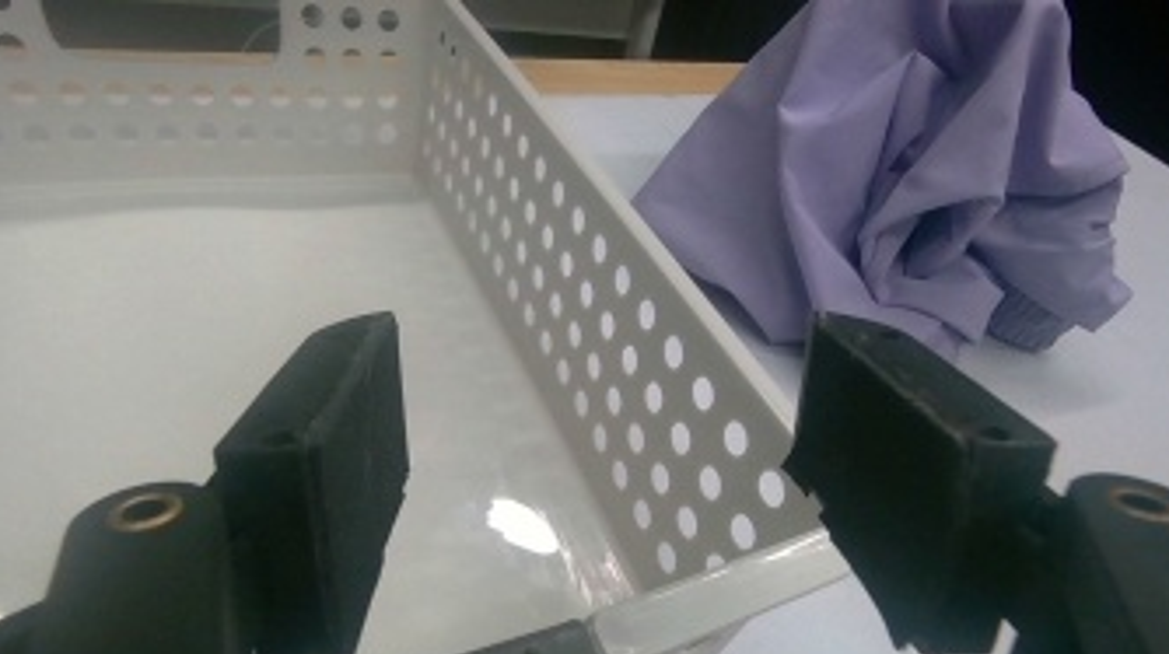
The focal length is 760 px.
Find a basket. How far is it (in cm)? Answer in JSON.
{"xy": [113, 215], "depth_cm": 29.5}
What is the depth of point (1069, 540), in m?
0.072
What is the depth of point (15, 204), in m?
0.288
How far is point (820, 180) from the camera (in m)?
0.298
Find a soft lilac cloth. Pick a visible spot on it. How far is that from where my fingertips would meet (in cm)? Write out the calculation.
Where the fingertips would meet: pixel (597, 387), depth ≈ 10.8 cm
Soft lilac cloth: pixel (887, 187), depth ≈ 31.6 cm
Ahead = object depth - fingertip depth = 31.6 - 10.8 = 20.8 cm
Right of the fingertips ≈ 13.0 cm
Down from the fingertips ≈ -9.3 cm
Distance = √(ahead² + right² + down²) = √(20.8² + 13.0² + (-9.3)²) = 26.2 cm
